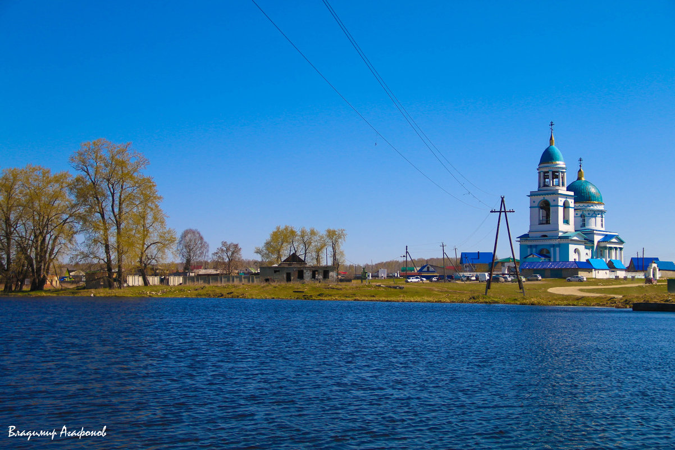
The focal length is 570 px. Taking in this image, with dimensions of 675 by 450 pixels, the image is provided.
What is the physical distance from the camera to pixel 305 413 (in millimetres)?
18531

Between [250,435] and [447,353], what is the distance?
17674mm

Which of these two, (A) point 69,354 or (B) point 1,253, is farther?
(B) point 1,253

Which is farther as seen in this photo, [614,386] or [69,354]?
[69,354]

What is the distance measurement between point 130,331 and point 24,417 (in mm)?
21780

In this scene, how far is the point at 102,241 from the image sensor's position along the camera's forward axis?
78.4 metres

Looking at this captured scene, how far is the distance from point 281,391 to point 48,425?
25.9 feet

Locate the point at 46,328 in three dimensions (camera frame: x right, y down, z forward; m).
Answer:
(-19.86, 7.10, 39.09)

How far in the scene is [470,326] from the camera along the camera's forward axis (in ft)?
149

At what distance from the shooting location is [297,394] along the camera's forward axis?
69.4 feet

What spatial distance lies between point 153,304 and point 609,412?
5670cm

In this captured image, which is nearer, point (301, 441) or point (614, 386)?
point (301, 441)

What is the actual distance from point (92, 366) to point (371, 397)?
13.1m

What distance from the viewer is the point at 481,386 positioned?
75.4 ft

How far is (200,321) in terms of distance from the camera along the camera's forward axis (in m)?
47.7

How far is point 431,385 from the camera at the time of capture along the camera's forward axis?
903 inches

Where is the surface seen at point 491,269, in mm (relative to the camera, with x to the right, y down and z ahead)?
(20955, 6031, 77750)

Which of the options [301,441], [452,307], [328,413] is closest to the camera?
[301,441]

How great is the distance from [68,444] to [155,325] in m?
29.2

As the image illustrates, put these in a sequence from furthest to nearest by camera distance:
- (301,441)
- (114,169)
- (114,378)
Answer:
(114,169) > (114,378) > (301,441)

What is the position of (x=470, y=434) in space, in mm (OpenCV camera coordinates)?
(3853, 6077, 16594)

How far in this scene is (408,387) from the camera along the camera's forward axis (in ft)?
74.1

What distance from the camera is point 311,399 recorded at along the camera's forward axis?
66.8ft
